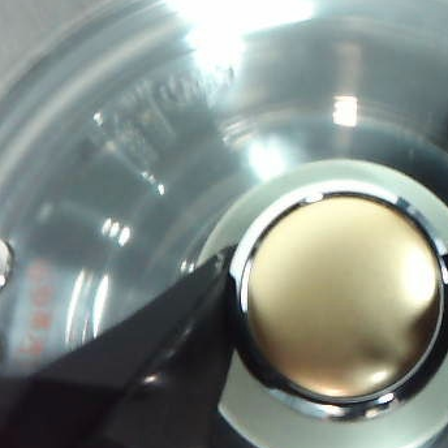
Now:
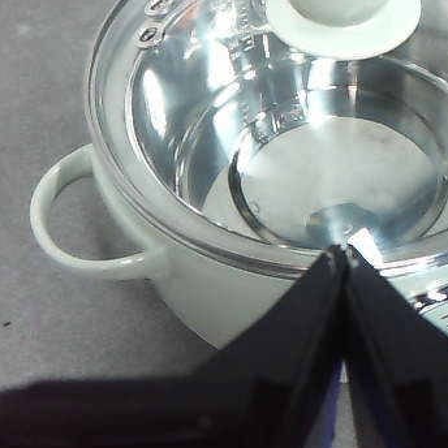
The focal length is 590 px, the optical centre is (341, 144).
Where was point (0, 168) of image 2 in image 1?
out of view
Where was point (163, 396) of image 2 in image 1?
on the gripper
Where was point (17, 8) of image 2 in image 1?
out of view
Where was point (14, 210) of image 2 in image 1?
out of view
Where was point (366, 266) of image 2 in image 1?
on the gripper
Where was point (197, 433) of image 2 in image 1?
on the gripper
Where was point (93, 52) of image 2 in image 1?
out of view
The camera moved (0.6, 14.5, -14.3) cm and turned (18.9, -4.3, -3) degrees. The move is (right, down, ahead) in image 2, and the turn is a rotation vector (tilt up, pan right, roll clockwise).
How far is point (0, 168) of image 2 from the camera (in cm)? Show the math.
Same point in image 1: out of view, so can't triangulate
Depth by eye ≈ 42.4 cm
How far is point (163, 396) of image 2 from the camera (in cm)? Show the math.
Same point in image 1: it moves with the camera, so can't triangulate
Depth by eye ≈ 5.5 cm
